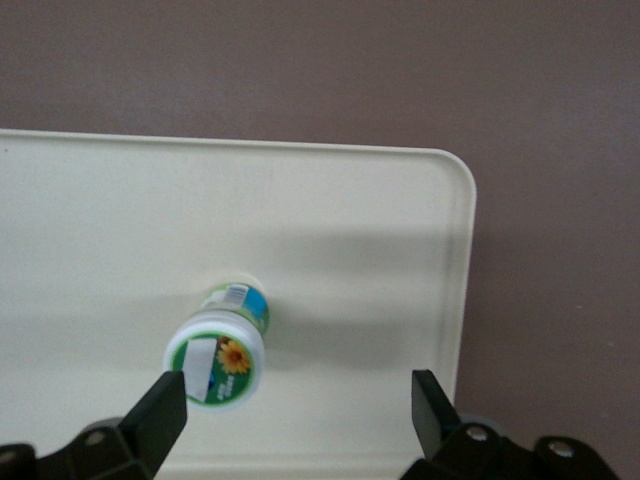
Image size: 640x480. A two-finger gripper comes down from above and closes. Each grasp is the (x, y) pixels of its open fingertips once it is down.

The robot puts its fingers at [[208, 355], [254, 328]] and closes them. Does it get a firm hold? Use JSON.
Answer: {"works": false, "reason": "too_narrow"}

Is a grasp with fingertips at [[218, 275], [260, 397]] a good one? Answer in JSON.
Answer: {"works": true}

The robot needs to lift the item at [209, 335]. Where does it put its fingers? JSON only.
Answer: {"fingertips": [[165, 318], [281, 361]]}

